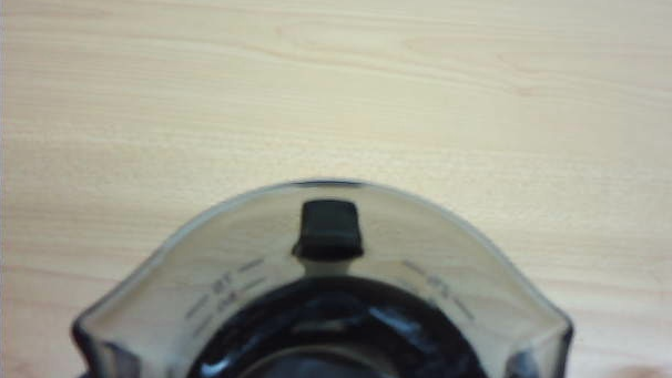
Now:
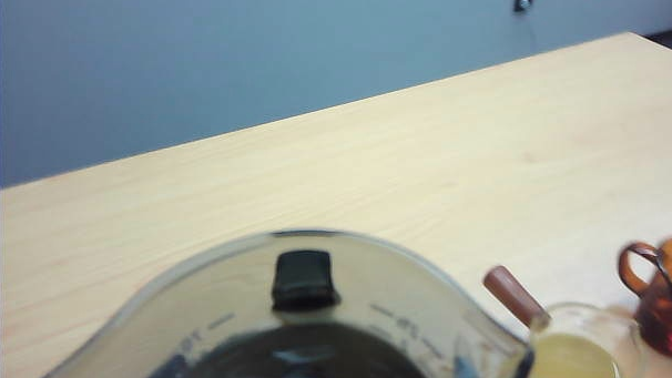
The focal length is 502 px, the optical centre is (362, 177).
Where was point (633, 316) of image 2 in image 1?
out of view
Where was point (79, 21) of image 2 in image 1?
out of view
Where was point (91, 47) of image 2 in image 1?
out of view
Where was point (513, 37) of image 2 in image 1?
out of view
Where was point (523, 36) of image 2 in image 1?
out of view
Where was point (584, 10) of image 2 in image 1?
out of view
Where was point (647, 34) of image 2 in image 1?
out of view
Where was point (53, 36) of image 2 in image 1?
out of view
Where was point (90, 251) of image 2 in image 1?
out of view
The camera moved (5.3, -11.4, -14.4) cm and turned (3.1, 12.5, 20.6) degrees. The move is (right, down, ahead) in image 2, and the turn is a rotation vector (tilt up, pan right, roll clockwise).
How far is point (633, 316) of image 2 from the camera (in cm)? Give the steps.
Match in image 1: out of view, so can't triangulate
Estimated depth ≈ 34.9 cm
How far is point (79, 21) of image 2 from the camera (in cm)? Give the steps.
Match in image 1: out of view, so can't triangulate
Estimated depth ≈ 136.2 cm
